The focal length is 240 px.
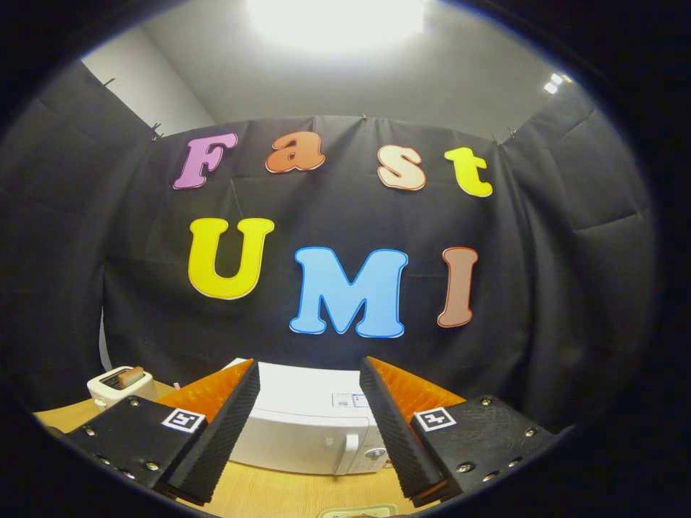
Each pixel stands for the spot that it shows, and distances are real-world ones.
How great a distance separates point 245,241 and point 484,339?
34.78 inches

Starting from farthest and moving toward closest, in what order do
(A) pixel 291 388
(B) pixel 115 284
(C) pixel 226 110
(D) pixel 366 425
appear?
1. (C) pixel 226 110
2. (B) pixel 115 284
3. (A) pixel 291 388
4. (D) pixel 366 425

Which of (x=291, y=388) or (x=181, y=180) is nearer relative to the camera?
(x=291, y=388)

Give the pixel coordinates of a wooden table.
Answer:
(277, 493)

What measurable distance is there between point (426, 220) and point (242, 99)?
2143 millimetres

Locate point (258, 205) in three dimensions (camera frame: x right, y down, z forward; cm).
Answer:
(-28.1, -20.7, 72.2)

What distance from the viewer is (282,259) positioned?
678 mm

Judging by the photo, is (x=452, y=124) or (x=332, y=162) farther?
(x=452, y=124)

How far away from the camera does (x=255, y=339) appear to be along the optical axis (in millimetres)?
627

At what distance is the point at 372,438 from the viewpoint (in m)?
0.28

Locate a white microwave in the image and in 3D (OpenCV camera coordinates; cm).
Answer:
(307, 424), at (-5.0, 31.2, 29.2)

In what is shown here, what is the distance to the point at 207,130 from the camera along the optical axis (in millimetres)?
801

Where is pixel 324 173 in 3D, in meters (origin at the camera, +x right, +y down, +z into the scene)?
(-0.062, -0.339, 0.757)

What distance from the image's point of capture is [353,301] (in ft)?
2.16

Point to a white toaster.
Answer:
(120,385)

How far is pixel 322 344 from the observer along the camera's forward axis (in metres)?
0.64

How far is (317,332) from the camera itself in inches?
25.13

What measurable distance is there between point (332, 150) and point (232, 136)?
44.6cm

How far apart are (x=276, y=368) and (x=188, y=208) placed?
694 millimetres

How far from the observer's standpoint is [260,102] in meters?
1.62
